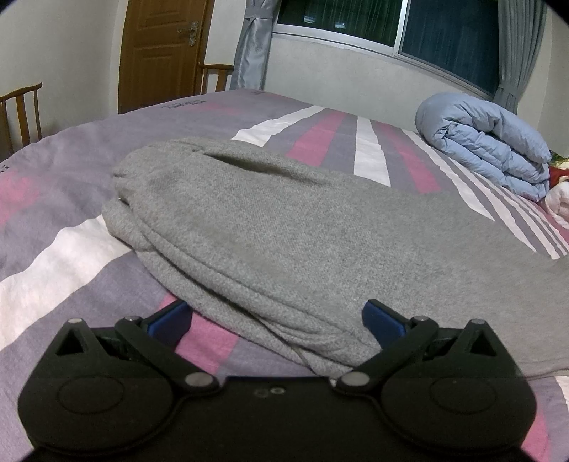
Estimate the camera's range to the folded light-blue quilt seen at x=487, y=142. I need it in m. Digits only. 0.634
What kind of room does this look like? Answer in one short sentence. It looks like a bedroom with a large bed.
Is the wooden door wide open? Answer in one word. No
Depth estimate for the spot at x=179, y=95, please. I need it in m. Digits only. 1.585
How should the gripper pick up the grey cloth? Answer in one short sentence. Pinch a folded edge of the fabric and lift it slowly.
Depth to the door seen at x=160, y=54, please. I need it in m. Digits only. 1.433
